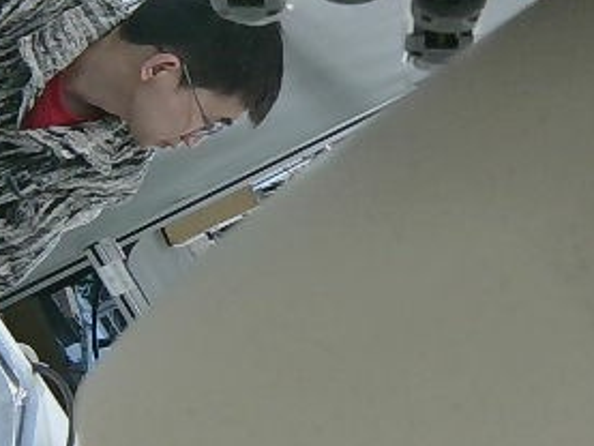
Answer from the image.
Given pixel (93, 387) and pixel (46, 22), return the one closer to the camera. pixel (93, 387)
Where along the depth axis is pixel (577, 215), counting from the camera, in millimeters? 102
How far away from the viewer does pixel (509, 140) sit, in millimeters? 105
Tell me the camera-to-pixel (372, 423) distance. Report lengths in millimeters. 111
